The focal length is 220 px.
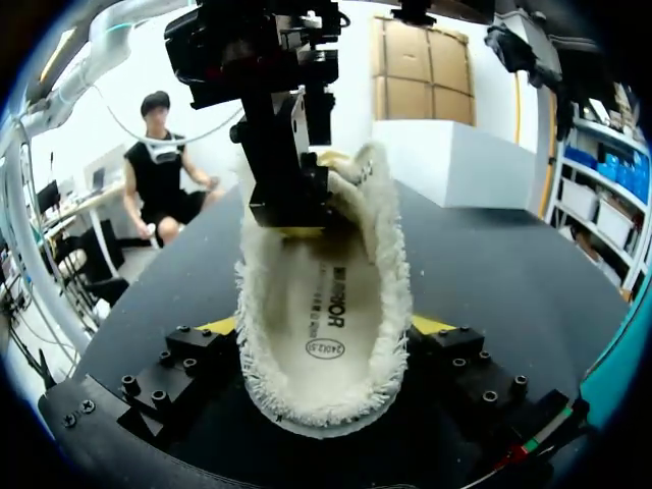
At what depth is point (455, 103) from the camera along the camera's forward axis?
110.2 cm

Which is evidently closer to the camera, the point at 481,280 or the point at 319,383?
the point at 319,383

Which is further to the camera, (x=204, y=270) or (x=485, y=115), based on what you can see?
(x=485, y=115)

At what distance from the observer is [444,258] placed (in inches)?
7.45

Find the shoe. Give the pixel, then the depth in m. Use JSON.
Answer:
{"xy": [326, 337], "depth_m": 0.097}

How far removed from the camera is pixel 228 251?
20.6cm

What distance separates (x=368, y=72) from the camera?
1124mm

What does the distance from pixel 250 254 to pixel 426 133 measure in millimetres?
366

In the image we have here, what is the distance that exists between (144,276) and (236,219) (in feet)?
0.494

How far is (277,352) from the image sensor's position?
8.7 cm

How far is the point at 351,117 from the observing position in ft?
4.207

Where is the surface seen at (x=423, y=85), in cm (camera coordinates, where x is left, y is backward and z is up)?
(-64.3, -106.0, 104.4)

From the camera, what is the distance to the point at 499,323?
111mm

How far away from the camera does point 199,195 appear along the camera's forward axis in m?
1.116

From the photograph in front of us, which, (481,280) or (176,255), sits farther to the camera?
(176,255)

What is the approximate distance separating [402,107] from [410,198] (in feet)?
3.816

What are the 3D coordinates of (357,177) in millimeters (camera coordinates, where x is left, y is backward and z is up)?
(-20, -138, 42)

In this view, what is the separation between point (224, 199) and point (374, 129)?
17.76 inches
